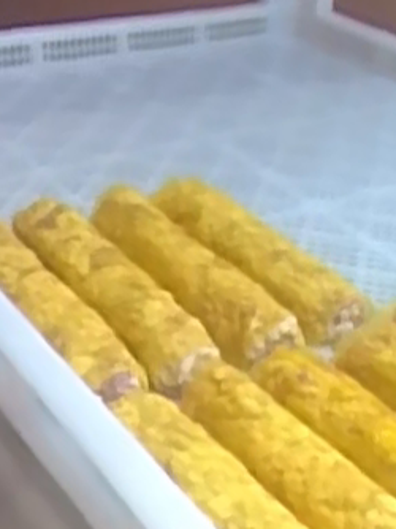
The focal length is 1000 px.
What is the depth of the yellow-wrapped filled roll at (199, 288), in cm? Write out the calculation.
Edges: (110, 188), (271, 348)
True size ≈ 13.6 cm
Size in pixels = √((271 − 110)² + (348 − 188)²) = 227 px
Distance from the camera = focal length × true size ÷ size in pixels = 1000 × 13.6 ÷ 227 = 59.9 cm
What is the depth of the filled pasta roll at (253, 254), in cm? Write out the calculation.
Edges: (172, 178), (345, 334)
True size ≈ 14.5 cm
Size in pixels = √((345 − 172)² + (334 − 178)²) = 233 px
Distance from the camera = focal length × true size ÷ size in pixels = 1000 × 14.5 ÷ 233 = 62.2 cm
